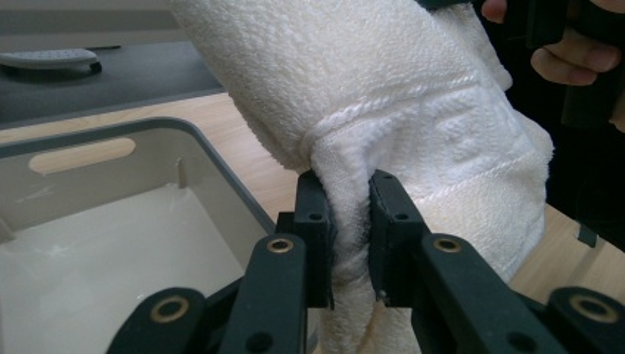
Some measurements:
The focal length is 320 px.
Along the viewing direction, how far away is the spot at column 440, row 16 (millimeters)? 168 millimeters
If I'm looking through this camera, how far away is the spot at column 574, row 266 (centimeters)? 38.9 centimeters
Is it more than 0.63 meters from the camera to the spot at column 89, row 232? No
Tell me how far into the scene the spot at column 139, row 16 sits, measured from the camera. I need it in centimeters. 124.4 centimeters
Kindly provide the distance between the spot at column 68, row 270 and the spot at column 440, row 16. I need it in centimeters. 34.6 centimeters
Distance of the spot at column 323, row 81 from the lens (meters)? 0.092 meters
